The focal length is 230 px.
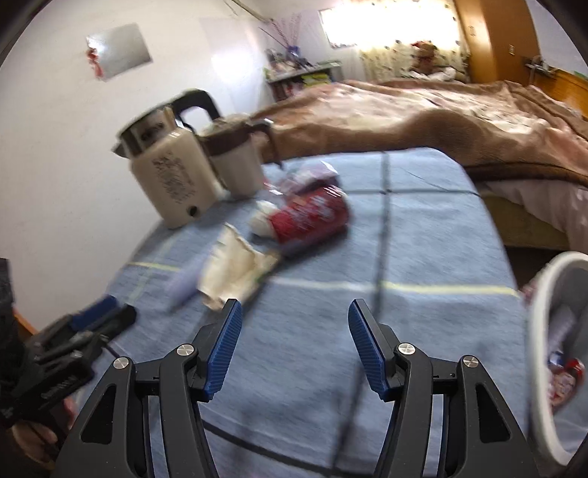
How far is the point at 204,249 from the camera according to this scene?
0.307 metres

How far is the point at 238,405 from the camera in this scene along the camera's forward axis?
0.462 ft

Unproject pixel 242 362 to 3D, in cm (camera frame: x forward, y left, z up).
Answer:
(17.0, 4.3, -10.2)

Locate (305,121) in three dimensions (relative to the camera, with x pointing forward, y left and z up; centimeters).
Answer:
(78.5, -4.3, 43.8)

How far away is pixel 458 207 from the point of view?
0.225 m

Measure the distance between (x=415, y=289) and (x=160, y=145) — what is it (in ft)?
1.290

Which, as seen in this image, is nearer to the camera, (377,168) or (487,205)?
(377,168)

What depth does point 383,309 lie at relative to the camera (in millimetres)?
169

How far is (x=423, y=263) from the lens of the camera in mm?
188

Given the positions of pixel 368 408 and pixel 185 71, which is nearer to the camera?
pixel 368 408

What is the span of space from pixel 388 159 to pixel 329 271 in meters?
0.242

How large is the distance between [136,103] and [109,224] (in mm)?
724

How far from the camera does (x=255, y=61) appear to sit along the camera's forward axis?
1.827 m

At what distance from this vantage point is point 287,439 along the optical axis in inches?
4.51

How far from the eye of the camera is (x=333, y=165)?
376 millimetres

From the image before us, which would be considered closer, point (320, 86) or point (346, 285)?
point (346, 285)

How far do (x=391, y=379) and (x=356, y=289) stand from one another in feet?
0.440
